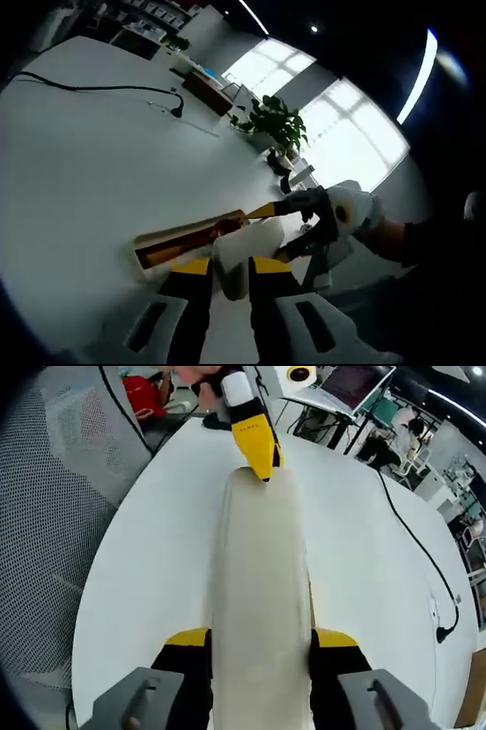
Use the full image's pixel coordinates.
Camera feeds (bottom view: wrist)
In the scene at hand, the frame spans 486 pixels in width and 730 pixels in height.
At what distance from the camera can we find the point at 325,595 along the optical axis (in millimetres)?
205

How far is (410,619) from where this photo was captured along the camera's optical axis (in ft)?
0.661

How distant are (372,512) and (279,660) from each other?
37.5 centimetres

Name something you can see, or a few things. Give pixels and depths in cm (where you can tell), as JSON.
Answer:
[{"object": "white table", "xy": [361, 588], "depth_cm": 21.8}, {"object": "grey mesh chair", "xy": [45, 518]}, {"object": "long cream case lid", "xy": [260, 606], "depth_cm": 9.4}]

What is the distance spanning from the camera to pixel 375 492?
38.0 centimetres

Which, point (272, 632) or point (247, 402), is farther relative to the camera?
point (247, 402)

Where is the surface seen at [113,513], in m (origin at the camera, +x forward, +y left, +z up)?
(0.228, 0.197, 0.052)

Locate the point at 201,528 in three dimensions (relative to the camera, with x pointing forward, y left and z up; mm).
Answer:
(226, 52, 24)

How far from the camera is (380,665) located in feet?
0.521

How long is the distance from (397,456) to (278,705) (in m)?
2.640

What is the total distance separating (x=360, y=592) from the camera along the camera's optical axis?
0.214m

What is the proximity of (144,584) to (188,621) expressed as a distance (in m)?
0.061

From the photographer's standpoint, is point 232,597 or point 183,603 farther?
point 183,603

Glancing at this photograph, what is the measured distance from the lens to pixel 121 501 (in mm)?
242

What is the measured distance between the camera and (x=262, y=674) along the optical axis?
7.8 cm

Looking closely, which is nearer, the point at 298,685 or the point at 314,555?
the point at 298,685

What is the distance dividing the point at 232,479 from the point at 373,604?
24.4 cm

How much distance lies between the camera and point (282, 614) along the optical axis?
0.301 feet
